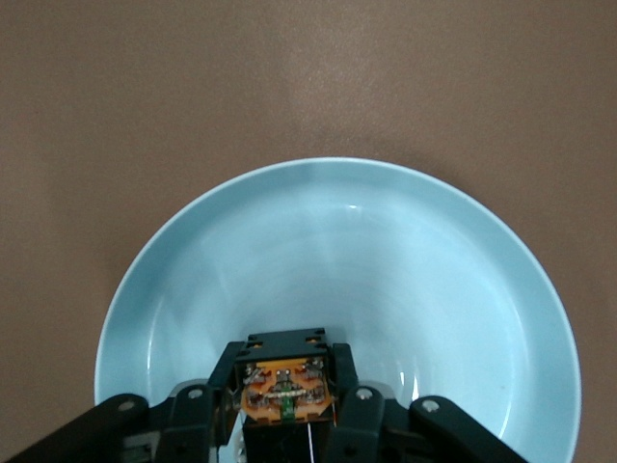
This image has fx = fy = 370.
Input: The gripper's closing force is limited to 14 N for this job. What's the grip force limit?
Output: The grip force limit is 14 N.
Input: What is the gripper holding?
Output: Nothing clearly visible
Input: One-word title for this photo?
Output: Dish
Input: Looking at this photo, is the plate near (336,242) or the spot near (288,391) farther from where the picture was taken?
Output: The plate, I'd say.
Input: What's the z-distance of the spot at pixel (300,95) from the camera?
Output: The depth is 15.3 cm.
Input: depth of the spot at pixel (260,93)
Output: Estimated at 15.4 cm.
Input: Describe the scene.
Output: A round, glossy, light blue dish sits on a plain brown surface. Black gripper parts with an exposed orange and metallic component reach in from the bottom edge, overlapping the dish.
